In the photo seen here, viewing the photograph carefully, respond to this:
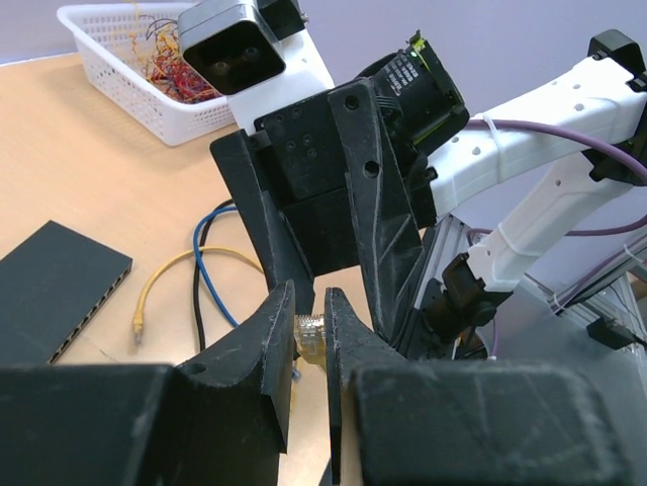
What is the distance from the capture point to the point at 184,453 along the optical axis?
43 millimetres

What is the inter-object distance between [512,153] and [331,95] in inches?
7.90

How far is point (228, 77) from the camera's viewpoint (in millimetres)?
204

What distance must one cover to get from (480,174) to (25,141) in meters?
0.569

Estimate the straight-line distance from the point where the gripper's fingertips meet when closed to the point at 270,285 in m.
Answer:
0.044

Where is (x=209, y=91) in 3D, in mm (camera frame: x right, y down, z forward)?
(-209, -281, 706)

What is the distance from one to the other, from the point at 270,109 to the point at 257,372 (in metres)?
0.170

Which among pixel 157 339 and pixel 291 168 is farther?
pixel 157 339

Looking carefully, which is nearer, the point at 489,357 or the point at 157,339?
the point at 157,339

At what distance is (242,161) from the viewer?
20.4cm

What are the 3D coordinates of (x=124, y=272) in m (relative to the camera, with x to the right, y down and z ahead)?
(-0.229, 0.027, 0.447)

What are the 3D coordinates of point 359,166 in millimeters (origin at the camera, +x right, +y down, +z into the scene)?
(15, -38, 186)

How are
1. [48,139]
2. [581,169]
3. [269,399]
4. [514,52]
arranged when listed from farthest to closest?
[514,52], [48,139], [581,169], [269,399]

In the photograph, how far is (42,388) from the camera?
32 mm

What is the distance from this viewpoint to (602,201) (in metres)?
0.399

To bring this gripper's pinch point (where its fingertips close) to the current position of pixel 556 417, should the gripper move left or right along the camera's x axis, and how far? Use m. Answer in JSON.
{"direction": "right", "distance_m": 0.024}

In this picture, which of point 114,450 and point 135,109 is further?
point 135,109

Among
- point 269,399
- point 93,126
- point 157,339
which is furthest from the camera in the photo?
point 93,126

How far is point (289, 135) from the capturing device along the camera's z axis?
0.208 meters

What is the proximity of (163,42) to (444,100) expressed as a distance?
65.2 centimetres

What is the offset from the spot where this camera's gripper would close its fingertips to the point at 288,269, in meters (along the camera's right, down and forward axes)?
(-0.014, -0.005, 0.055)

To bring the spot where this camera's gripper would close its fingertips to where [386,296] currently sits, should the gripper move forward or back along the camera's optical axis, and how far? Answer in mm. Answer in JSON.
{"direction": "forward", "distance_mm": 33}

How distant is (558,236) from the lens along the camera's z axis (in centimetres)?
44.6

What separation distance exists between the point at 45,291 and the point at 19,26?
466 mm

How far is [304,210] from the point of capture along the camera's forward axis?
22.2cm

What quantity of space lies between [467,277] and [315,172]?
384 mm

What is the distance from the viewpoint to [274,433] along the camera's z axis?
87 millimetres
